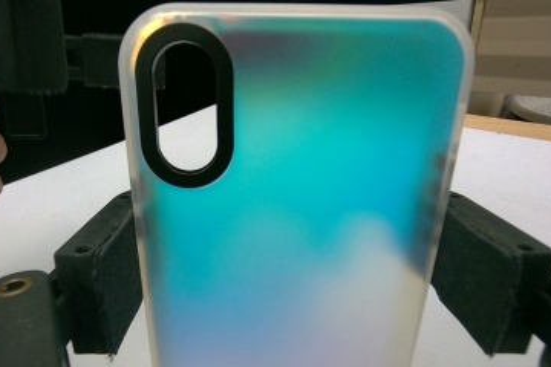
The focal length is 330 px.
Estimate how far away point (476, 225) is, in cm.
6.9
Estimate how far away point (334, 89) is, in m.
0.063
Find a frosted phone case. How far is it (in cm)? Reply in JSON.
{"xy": [286, 236], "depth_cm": 7.1}
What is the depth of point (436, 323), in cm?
17.9
